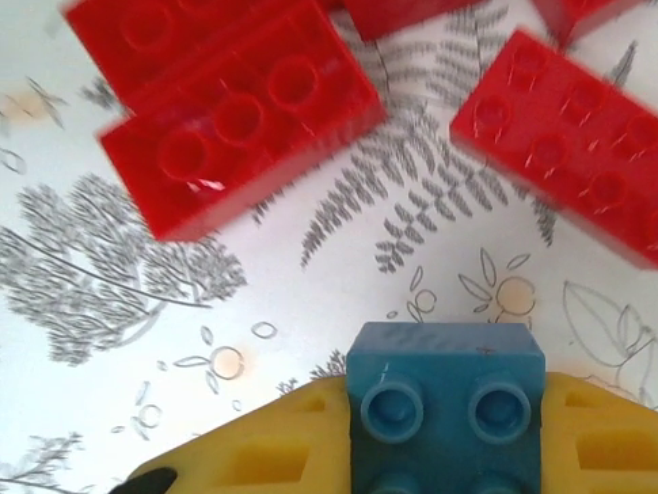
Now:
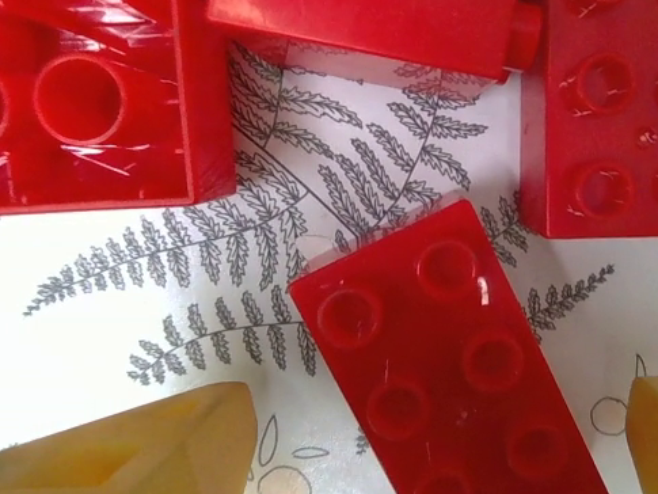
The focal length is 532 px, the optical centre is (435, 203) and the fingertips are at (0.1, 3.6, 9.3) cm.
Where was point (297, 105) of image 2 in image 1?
[394, 55]
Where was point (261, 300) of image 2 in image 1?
[435, 179]
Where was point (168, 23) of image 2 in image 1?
[320, 23]
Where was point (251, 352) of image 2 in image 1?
[446, 215]
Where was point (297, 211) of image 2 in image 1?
[427, 114]
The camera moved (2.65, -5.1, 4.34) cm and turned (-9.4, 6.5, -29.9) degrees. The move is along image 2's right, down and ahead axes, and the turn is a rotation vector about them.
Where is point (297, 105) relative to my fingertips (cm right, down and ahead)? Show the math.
Match in image 1: (394, 55)
Lens distortion: small
Corrected for the turn = (394, 55) rotated by (9.4, -6.5, 29.9) degrees = (440, -59)
Disparity in y = -59 - 105 = -164 px
Pixels from centre = -59 - 203 = -262 px
Depth = (focal length * move down - pixels from centre * move ahead) / disparity = (532 * (-5.1) - (-262) * 4.34) / (-164) = (-2713.2 - (-1137.08)) / (-164) = -1576.12 / (-164) = 9.6 cm
Right of the camera = (x - centre x) * depth / focal length = (297 - 435) * 9.6 / 532 = -2.5 cm
Down from the camera = (y - centre y) * depth / focal length = (105 - 203) * 9.6 / 532 = -1.8 cm
From the fingertips = (right, down, depth) - fingertips = (-2.5, -1.8, 9.6) - (0.1, 3.6, 9.3) = (-2.6, -5.4, 0.3) cm
Would the fingertips close on that exact spot? no
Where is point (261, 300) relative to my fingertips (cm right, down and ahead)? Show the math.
Match in image 1: (435, 179)
Lens distortion: small
Corrected for the turn = (435, 179) rotated by (9.4, -6.5, 29.9) degrees = (411, 81)
Disparity in y = 81 - 300 = -219 px
Pixels from centre = 81 - 203 = -122 px
Depth = (focal length * move down - pixels from centre * move ahead) / disparity = (532 * (-5.1) - (-122) * 4.34) / (-219) = (-2713.2 - (-529.48)) / (-219) = -2183.72 / (-219) = 10.0 cm
Right of the camera = (x - centre x) * depth / focal length = (261 - 435) * 10.0 / 532 = -3.3 cm
Down from the camera = (y - centre y) * depth / focal length = (300 - 203) * 10.0 / 532 = 1.8 cm
From the fingertips = (right, down, depth) - fingertips = (-3.3, 1.8, 10.0) - (0.1, 3.6, 9.3) = (-3.4, -1.8, 0.7) cm
Would the fingertips close on that exact spot? maybe
